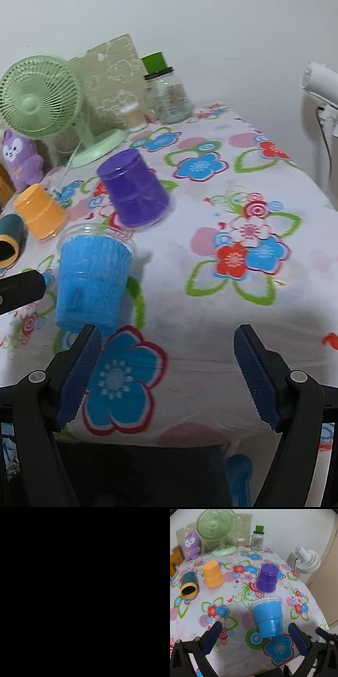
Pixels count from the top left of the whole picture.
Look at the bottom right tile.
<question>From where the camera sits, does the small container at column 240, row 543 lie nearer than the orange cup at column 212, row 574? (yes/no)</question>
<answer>no</answer>
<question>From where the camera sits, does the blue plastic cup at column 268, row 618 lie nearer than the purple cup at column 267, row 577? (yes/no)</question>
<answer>yes</answer>
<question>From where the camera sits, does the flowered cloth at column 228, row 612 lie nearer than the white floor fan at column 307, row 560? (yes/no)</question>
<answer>yes</answer>
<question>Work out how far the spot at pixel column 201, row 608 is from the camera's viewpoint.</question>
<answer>about 0.203 m</answer>
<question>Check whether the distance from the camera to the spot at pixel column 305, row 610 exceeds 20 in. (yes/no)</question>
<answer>no</answer>
